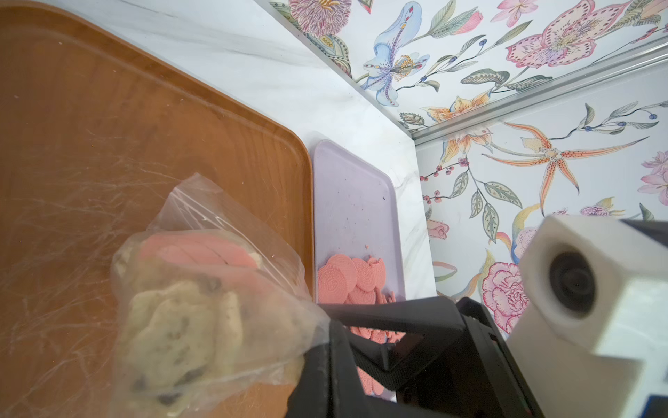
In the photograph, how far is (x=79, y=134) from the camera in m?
0.130

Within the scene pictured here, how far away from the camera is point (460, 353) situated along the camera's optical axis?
111 millimetres

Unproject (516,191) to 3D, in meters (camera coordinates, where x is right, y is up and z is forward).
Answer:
(0.437, 0.026, 0.551)

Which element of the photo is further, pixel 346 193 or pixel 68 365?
pixel 346 193

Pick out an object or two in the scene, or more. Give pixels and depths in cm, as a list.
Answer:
- brown rectangular tray (108, 108): 14.2 cm

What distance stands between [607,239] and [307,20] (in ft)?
1.257

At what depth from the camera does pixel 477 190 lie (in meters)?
0.601

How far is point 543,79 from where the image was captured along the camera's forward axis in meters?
0.506

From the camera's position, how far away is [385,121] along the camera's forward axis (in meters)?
0.494

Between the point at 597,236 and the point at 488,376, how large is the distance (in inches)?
2.51

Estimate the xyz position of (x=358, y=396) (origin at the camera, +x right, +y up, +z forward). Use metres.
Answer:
(0.007, -0.047, 0.061)

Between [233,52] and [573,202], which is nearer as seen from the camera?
[233,52]

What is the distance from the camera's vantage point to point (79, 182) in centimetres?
12.7

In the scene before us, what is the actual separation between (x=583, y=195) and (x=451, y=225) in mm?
257

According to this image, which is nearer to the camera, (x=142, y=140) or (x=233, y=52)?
(x=142, y=140)

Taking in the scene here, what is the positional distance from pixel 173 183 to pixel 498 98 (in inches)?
26.94

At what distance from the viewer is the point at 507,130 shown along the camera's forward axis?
1.885 ft

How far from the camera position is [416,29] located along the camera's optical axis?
36.3 centimetres
